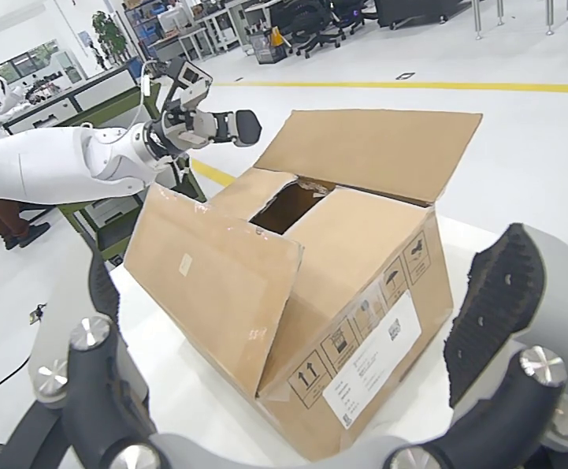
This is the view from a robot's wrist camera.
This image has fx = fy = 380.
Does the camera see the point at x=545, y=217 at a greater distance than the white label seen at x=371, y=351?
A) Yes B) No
A)
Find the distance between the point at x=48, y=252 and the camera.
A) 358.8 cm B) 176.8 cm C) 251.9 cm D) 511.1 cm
C)
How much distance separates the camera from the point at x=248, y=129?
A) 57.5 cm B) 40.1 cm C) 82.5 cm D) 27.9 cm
A)
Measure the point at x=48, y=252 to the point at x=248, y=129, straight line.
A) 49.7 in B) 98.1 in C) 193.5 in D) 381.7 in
B)
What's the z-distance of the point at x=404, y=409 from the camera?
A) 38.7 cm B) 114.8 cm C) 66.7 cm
A)
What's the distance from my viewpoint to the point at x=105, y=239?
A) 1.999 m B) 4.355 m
A)
